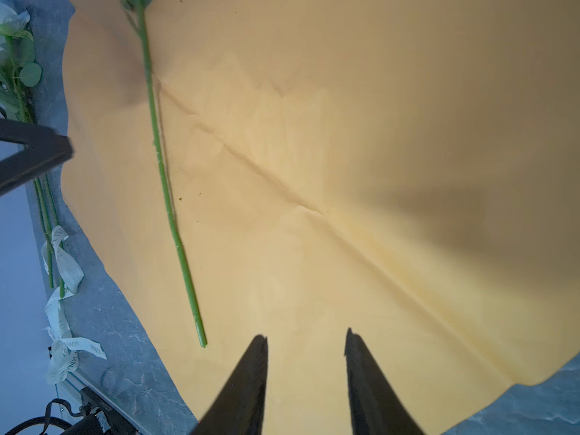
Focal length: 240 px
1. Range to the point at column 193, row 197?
0.246 m
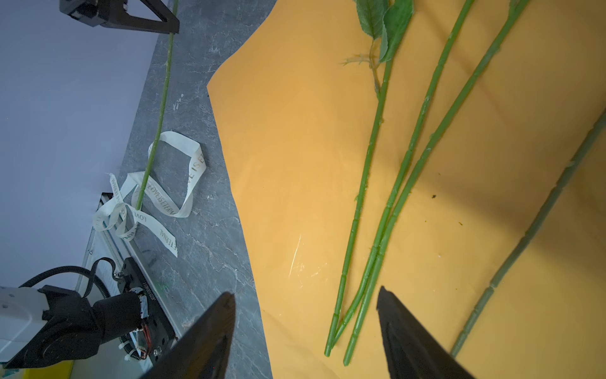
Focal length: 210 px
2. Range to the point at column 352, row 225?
0.203 m
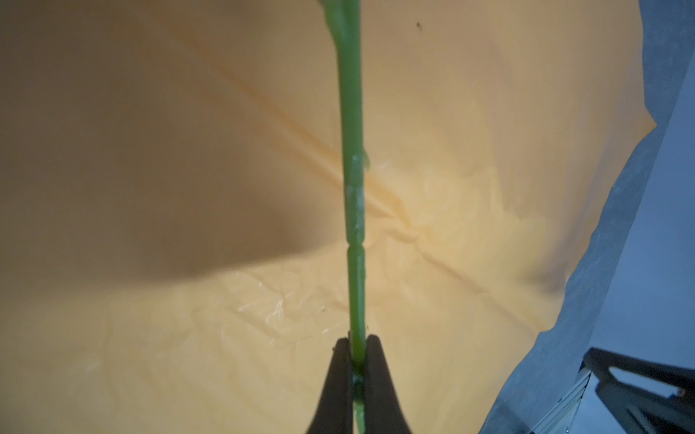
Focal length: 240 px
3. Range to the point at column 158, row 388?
0.104 m
